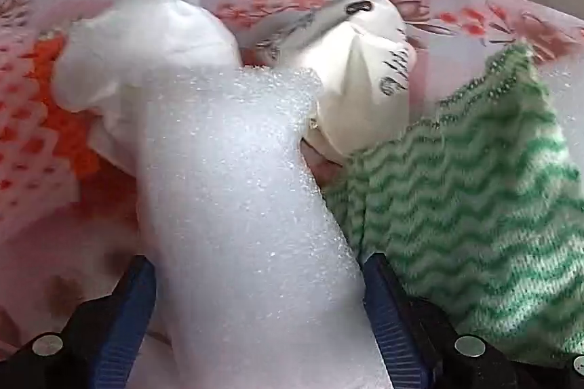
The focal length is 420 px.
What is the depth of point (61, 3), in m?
0.303
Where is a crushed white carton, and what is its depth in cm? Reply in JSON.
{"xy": [365, 80], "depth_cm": 15.7}
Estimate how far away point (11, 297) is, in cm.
13.4
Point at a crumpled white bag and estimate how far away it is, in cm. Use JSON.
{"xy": [148, 53], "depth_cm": 12.8}
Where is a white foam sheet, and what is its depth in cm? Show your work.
Location: (249, 230)
Edges: (158, 272), (339, 229)
Span in the image = sqrt((339 - 158)**2 + (272 - 229)**2) = 186 px
Physical span ~ 5.3 cm
Depth = focal length * physical span / span in the image = 420 * 5.3 / 186 = 12.0 cm
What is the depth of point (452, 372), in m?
0.067
